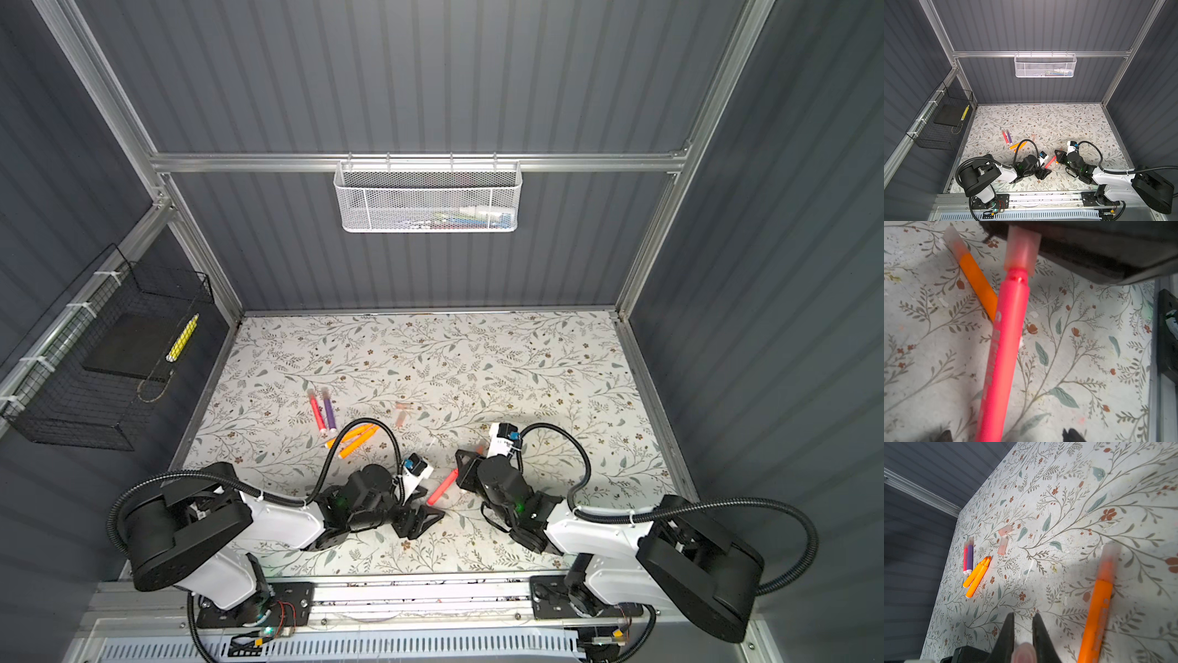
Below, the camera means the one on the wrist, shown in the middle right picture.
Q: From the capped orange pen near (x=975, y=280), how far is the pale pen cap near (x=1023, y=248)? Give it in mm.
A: 88 millimeters
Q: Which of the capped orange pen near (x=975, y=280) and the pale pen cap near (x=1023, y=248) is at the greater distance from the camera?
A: the capped orange pen
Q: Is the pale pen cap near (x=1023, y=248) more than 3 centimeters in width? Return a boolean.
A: false
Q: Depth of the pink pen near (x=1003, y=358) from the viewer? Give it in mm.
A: 77 millimeters
